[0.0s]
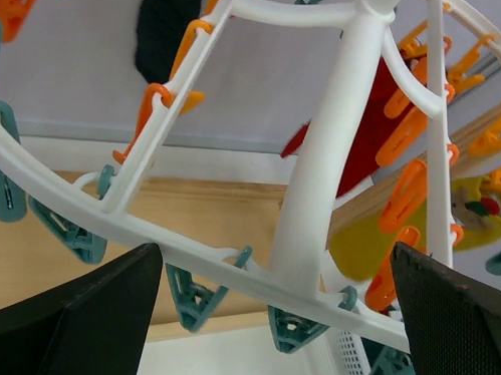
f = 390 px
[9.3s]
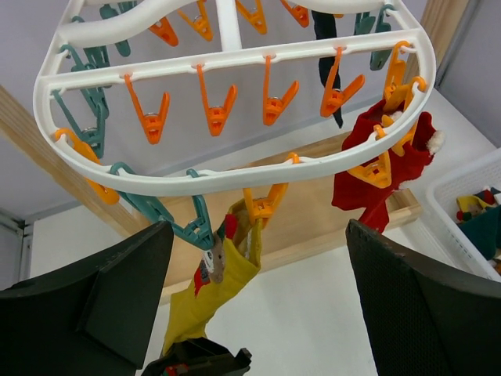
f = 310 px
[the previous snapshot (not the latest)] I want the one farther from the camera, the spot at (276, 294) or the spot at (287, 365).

That's the spot at (287, 365).

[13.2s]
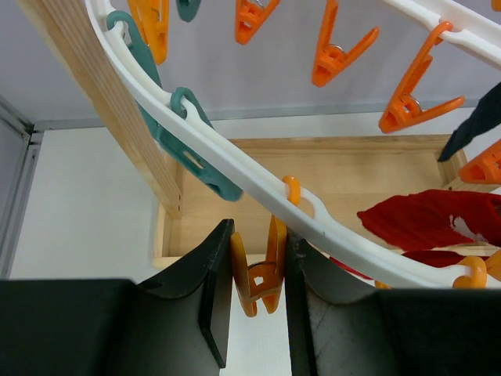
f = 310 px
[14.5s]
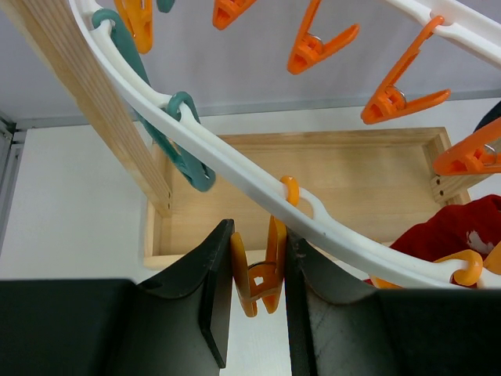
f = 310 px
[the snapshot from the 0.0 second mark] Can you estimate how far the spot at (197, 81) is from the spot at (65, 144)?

Around 228 mm, point to point.

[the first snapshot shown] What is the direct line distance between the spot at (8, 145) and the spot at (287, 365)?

My estimate is 571 mm.

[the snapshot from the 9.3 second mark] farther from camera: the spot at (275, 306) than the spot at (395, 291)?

Yes.

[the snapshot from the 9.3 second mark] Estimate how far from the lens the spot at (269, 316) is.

569 mm or so.

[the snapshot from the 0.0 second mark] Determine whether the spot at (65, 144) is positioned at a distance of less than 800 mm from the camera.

Yes.

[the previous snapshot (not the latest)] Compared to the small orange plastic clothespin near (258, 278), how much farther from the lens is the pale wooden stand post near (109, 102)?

Around 143 mm deeper.

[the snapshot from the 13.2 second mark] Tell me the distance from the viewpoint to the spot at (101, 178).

About 602 mm from the camera.

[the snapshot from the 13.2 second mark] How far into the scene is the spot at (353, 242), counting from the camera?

Its depth is about 105 mm.

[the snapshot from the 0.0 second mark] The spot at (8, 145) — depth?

It's about 158 mm away.

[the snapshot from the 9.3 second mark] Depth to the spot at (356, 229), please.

I'd say 134 mm.

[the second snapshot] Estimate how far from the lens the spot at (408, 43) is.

Roughly 243 mm.

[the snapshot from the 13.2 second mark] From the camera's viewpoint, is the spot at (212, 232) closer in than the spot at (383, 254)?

No.

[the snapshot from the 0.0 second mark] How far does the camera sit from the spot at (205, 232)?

That's 657 mm.

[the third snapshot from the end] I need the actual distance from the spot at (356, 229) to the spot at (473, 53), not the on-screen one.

~830 mm

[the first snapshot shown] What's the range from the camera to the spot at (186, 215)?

655 mm or so.

